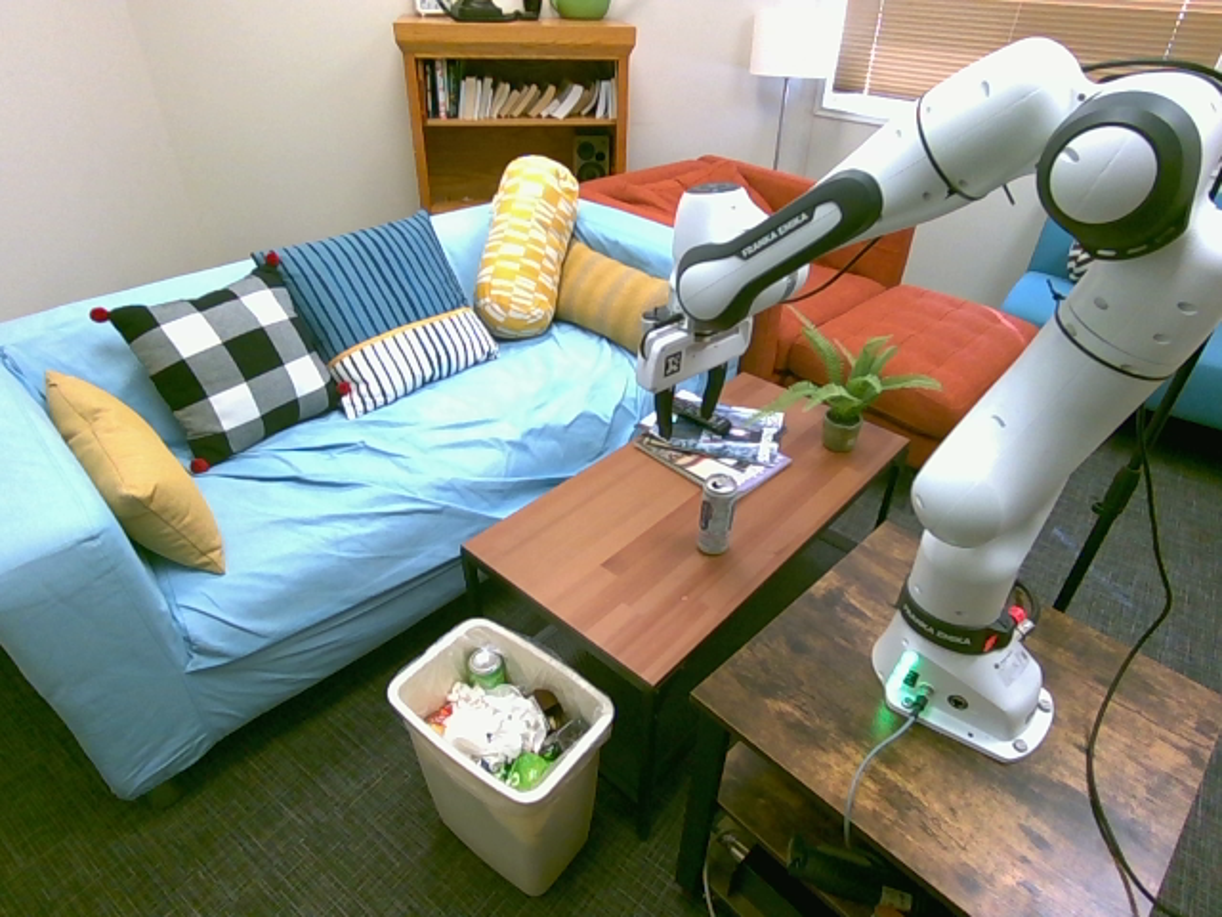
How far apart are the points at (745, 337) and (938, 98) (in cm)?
45.2
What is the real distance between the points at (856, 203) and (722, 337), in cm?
35.8
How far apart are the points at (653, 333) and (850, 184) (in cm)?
32.8
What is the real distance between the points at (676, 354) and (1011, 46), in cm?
49.3
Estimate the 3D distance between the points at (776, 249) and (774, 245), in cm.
0.4
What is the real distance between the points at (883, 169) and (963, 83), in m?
0.091
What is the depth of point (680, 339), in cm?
99.4
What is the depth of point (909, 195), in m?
0.709
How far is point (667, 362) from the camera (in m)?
0.998
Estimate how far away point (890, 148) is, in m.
0.705
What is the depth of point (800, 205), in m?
0.746
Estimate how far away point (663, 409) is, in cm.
106.8
